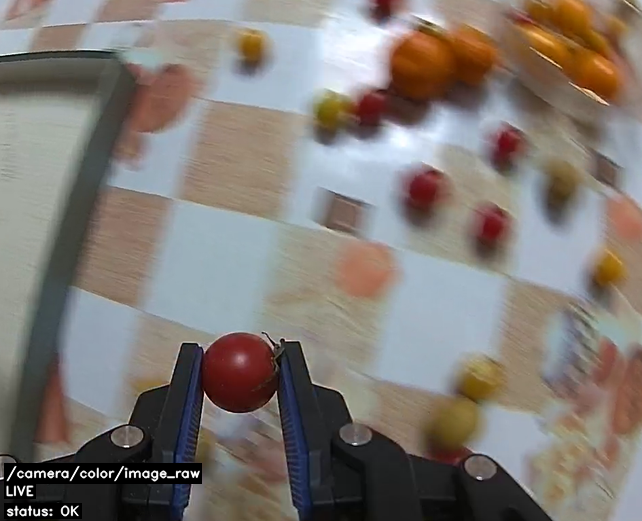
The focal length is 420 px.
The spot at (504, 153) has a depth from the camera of 21.0 cm.
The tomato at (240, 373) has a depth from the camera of 9.9 cm.
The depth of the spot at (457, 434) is 17.6 cm.
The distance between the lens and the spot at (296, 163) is 22.4 cm.
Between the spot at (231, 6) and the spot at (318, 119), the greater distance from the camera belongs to the spot at (231, 6).
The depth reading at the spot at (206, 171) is 22.5 cm.
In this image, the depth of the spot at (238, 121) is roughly 23.0 cm.
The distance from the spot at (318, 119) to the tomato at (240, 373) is 15.6 cm.
